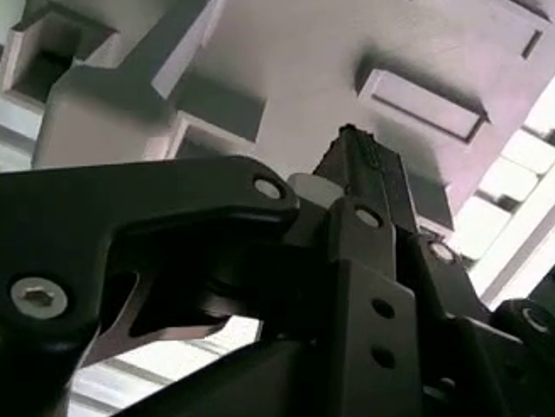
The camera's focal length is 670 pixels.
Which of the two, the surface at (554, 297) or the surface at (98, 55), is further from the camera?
I think the surface at (554, 297).

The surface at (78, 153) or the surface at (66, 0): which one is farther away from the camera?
The surface at (66, 0) is deeper.

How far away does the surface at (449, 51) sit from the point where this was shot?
Its depth is about 282 millimetres.

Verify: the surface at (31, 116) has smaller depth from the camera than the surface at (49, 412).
no

